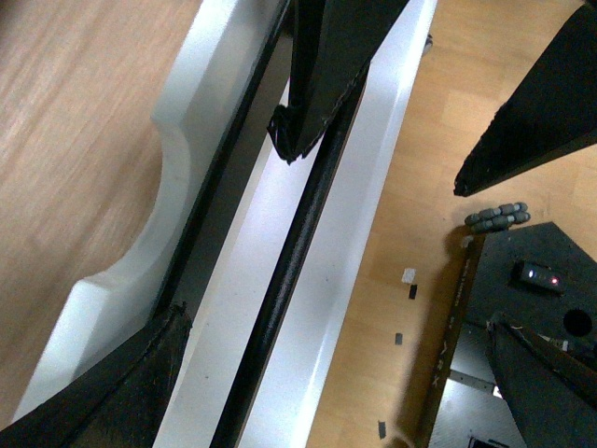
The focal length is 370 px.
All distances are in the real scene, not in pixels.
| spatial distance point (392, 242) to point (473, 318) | 0.284 m |
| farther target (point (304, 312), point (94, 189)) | Point (304, 312) |
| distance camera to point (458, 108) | 1.020 m |
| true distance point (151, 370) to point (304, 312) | 0.192 m |
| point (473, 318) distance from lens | 0.784 m |
